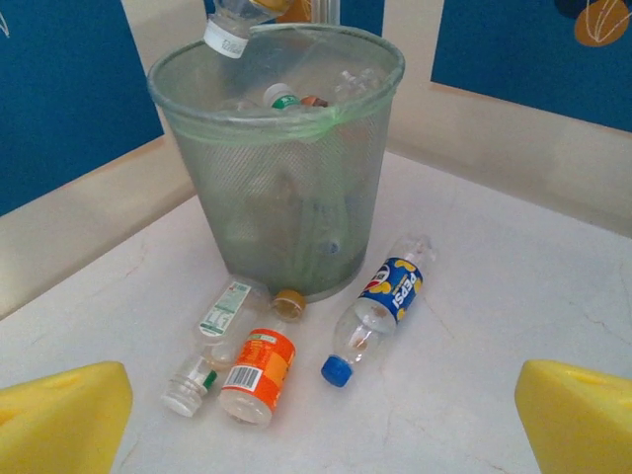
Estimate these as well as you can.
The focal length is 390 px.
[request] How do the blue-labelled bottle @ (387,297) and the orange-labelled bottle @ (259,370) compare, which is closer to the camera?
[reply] I'd say the orange-labelled bottle.
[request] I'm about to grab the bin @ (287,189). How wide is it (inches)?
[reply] My estimate is 8.7in.
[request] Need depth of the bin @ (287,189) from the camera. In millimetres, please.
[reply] 372mm.
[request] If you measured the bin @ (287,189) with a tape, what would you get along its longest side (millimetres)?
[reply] It measures roughly 325mm.
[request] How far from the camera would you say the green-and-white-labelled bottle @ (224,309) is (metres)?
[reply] Close to 0.445m.
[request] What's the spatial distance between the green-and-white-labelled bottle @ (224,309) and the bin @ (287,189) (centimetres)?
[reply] My estimate is 16.8cm.
